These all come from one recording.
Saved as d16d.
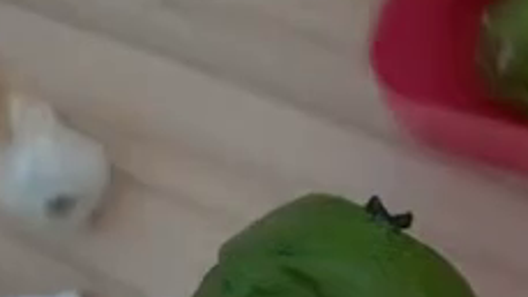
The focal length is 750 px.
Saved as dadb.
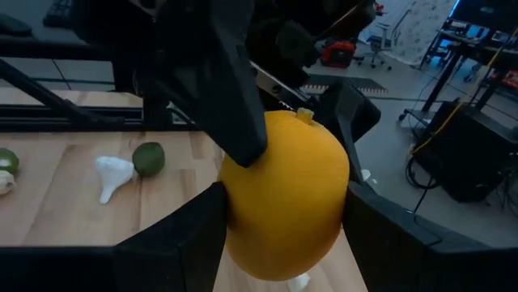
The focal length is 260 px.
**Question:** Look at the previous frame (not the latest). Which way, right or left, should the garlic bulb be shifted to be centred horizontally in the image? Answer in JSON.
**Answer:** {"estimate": "right"}

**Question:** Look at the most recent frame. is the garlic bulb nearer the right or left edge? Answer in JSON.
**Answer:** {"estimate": "left"}

